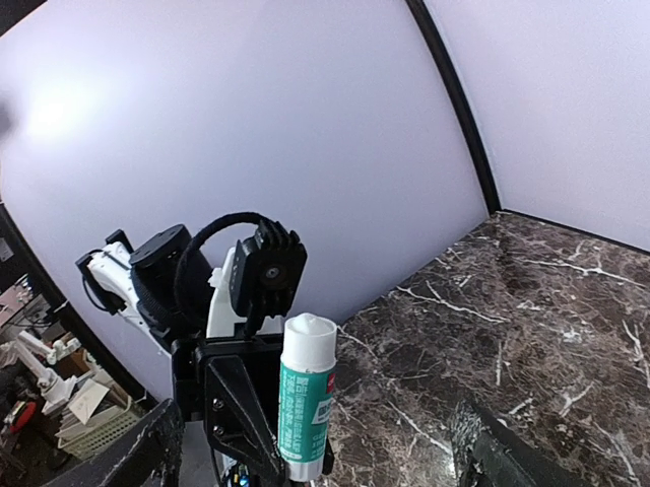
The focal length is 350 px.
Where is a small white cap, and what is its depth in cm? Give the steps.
Position in the image: (310, 334)
Edges: (307, 371), (312, 314)
Size in the image = sqrt((312 - 307)^2 + (371 - 314)^2) = 57 px
Real size ≈ 2.3 cm
Distance = focal length * real size / size in the image = 350 * 2.3 / 57 = 14.1 cm
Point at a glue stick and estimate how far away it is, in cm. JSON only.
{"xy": [308, 360], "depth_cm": 13.1}
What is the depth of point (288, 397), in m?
0.136
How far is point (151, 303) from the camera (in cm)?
25.9
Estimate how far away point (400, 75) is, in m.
0.703
